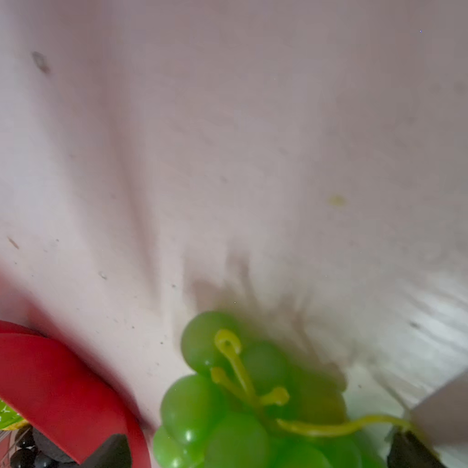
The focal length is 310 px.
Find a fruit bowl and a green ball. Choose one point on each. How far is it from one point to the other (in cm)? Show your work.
Fruit bowl: at (22, 363), depth ≈ 21.1 cm
Green ball: at (193, 402), depth ≈ 8.7 cm
Offset across the image ≈ 14.6 cm
Depth offset = 21.1 - 8.7 = 12.4 cm
Straight-line distance = √(offset across the image² + depth offset²) = √(14.6² + 12.4²) = 19.2 cm
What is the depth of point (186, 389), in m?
0.089
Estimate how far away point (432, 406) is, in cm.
8.0
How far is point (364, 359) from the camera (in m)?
0.083
